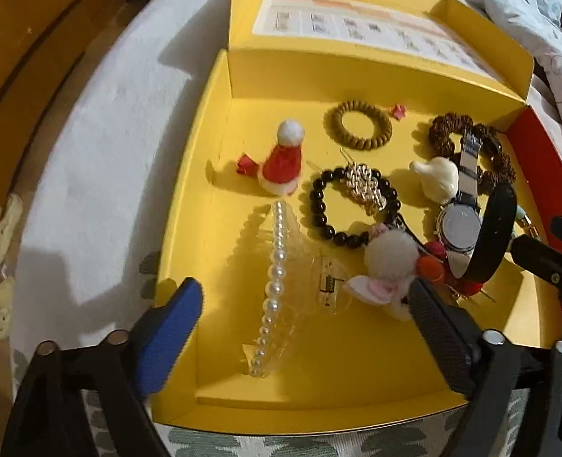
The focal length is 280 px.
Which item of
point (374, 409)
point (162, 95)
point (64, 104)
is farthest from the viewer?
point (64, 104)

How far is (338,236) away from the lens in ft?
0.601

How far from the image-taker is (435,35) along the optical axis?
0.262 meters

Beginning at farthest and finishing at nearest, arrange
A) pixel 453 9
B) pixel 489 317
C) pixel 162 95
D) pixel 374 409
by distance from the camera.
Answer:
pixel 453 9, pixel 162 95, pixel 489 317, pixel 374 409

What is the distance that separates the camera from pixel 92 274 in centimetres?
17.1

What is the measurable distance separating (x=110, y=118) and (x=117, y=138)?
34mm

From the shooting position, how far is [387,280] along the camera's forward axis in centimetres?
15.5

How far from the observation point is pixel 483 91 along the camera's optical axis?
0.208 m

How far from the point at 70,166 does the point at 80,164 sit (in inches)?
0.59

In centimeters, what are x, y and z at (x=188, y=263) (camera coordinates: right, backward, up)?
(-5.2, -15.5, -2.1)

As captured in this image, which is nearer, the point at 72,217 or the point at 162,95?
the point at 72,217

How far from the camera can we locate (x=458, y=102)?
0.226 metres

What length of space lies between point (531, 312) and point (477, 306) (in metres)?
0.070

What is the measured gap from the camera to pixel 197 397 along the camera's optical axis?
0.486 feet

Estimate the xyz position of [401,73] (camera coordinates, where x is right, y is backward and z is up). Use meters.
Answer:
(0.106, -0.208, 0.136)

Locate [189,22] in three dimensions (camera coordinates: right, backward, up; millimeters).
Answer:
(-121, -275, 255)

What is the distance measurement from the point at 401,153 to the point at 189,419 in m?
0.244

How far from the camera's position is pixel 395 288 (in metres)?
0.151

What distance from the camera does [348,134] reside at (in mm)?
220

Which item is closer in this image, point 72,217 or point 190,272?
point 190,272

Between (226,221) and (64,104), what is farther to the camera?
(64,104)

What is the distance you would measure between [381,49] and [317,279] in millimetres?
213

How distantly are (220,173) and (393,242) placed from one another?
13.4cm
